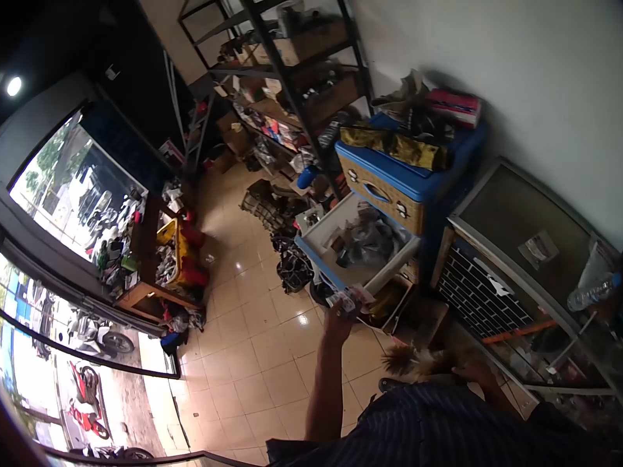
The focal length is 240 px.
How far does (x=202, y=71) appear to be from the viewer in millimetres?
2398

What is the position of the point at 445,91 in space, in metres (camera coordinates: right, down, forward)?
(0.485, -0.534, 0.674)

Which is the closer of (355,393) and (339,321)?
(339,321)

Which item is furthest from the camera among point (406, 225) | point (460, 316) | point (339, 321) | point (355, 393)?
point (355, 393)

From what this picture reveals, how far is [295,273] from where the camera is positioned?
1.887 metres

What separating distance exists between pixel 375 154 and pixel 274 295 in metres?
1.609

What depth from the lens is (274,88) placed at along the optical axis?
1226 mm

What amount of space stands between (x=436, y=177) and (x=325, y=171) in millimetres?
752

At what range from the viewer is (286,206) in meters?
2.261

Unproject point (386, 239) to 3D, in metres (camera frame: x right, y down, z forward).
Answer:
(0.320, 0.028, 0.996)

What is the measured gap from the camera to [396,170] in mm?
672

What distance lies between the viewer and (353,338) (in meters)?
1.459

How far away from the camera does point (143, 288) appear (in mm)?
1647

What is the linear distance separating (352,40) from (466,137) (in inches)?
26.18

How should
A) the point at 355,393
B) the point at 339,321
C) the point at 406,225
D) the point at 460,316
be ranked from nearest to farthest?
1. the point at 339,321
2. the point at 406,225
3. the point at 460,316
4. the point at 355,393

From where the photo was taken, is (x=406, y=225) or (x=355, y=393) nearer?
(x=406, y=225)

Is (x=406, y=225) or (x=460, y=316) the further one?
(x=460, y=316)

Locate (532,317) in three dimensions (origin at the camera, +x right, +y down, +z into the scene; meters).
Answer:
(0.749, 0.301, 0.519)

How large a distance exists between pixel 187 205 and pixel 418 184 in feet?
11.217

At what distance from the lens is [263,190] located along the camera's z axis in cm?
213.6

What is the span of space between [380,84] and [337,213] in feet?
2.312

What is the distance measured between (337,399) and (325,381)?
2.05 inches

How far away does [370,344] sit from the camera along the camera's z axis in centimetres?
143.6
